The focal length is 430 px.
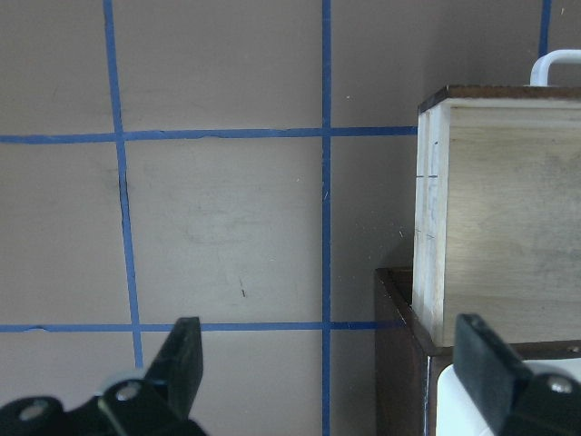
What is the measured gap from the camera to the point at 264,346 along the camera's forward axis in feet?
1.745

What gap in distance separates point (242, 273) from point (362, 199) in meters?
0.170

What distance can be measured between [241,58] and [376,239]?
258 millimetres

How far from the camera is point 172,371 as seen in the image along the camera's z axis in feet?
0.367

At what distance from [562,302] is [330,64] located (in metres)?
0.331

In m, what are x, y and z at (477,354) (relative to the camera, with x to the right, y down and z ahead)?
(0.052, 0.040, 0.124)

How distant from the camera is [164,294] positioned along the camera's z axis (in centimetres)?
52.1

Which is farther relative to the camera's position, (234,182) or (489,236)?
(234,182)

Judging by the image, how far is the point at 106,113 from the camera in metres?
0.484

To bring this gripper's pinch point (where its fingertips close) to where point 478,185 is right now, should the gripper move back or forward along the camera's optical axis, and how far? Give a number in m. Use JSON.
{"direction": "forward", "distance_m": 0.217}

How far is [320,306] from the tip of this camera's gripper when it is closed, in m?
0.370

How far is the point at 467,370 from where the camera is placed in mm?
132

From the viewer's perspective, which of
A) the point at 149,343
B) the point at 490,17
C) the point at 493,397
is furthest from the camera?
the point at 149,343

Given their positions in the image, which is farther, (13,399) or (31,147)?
(13,399)

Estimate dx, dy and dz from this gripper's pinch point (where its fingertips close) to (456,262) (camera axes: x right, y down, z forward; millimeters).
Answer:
(131, 2, 223)

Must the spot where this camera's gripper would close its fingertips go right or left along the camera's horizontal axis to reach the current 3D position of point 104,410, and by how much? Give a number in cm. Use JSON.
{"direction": "left", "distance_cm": 5.3}

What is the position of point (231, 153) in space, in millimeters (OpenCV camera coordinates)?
(-77, -74, 490)

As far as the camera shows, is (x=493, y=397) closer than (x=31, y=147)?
Yes

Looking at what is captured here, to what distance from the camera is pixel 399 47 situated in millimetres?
468

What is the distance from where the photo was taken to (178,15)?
0.464 meters

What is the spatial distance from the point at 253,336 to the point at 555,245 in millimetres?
346

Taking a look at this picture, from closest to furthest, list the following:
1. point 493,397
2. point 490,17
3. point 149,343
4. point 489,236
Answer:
point 493,397, point 489,236, point 490,17, point 149,343

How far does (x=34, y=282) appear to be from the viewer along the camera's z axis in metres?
0.520

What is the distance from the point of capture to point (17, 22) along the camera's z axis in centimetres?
46.7

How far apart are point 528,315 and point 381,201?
19.3 cm

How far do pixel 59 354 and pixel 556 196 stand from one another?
58.9cm

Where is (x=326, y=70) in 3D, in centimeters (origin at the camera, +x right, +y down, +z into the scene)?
(3.2, -16.4, 47.3)
